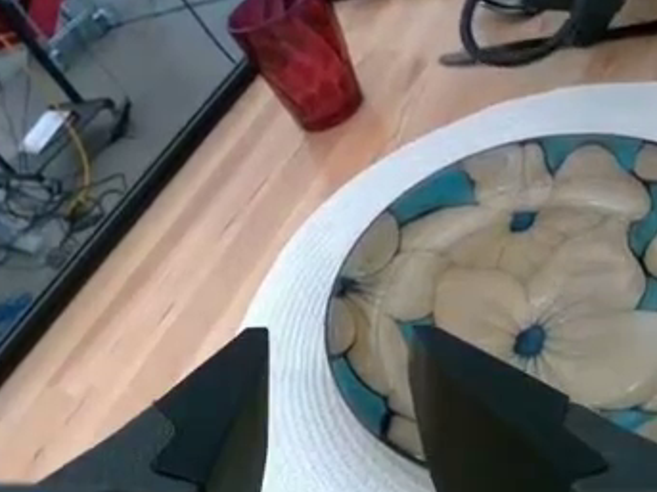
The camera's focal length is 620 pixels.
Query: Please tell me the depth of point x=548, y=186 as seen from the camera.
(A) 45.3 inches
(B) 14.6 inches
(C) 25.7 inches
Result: (B) 14.6 inches
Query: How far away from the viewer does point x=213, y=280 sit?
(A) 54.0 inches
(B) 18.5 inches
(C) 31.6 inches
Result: (B) 18.5 inches
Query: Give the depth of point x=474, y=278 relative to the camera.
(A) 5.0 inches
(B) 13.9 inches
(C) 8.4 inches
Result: (B) 13.9 inches
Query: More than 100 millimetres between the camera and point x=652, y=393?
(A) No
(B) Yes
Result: (B) Yes
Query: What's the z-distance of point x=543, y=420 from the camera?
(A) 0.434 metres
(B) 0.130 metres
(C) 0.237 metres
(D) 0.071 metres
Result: (D) 0.071 metres
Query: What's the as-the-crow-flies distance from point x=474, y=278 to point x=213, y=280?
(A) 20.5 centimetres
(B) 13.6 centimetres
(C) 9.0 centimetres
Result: (A) 20.5 centimetres
